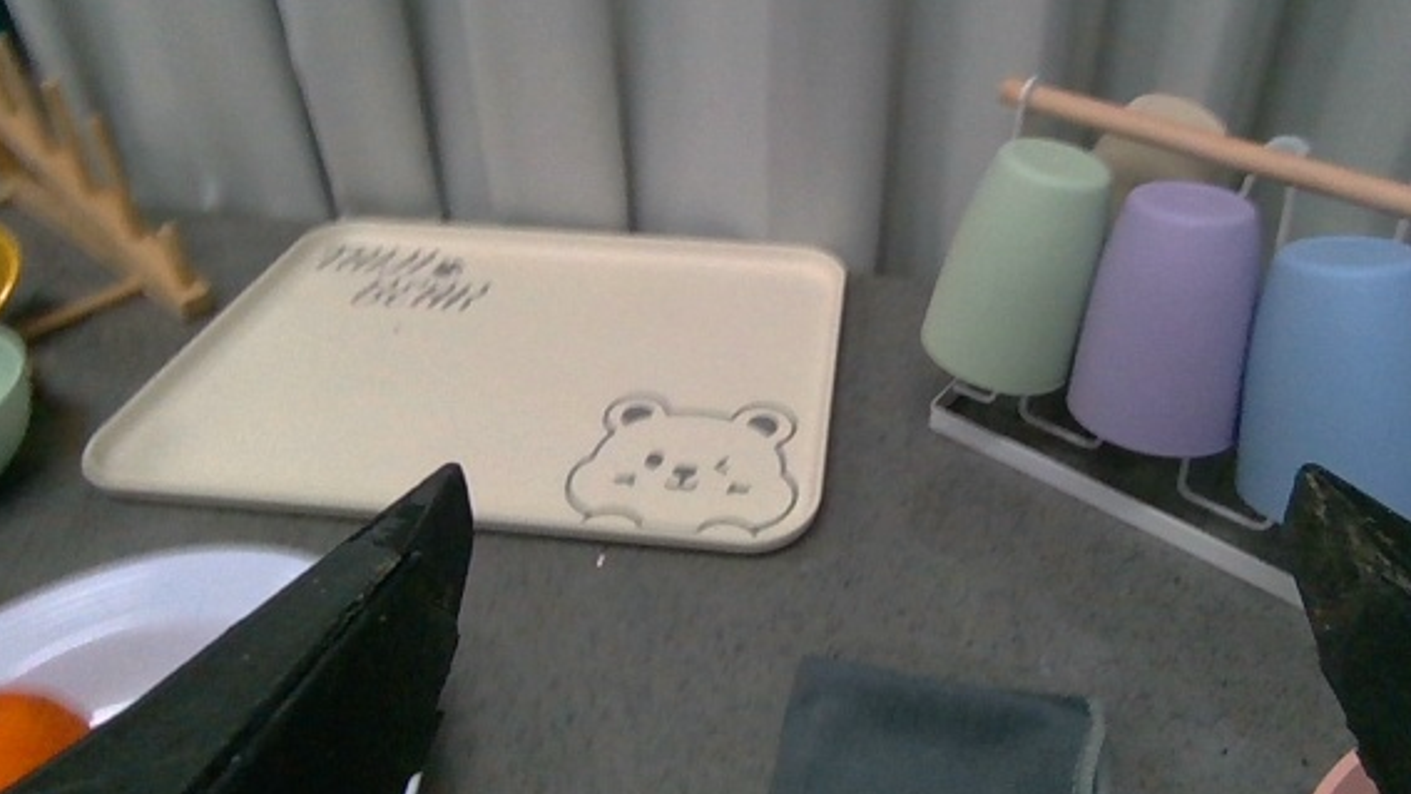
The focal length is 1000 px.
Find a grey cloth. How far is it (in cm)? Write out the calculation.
Position in the image: (894, 765)
Opposite edges: (780, 755), (1103, 755)
Span in the image = 1103 - 780 = 323 px
Real span ≈ 11.6 cm
Depth = focal length * real span / span in the image = 1000 * 11.6 / 323 = 35.9 cm
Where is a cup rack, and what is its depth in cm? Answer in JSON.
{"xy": [1183, 504], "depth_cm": 46.3}
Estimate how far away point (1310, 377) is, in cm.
39.5
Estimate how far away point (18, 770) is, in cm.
33.3
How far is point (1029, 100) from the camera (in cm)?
51.3
